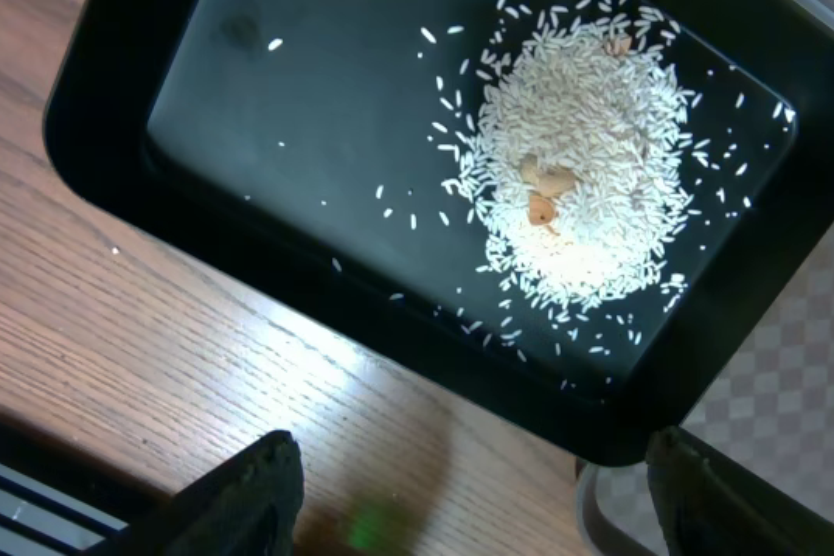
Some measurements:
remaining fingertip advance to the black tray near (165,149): 15 centimeters
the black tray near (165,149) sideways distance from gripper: 13 centimeters left
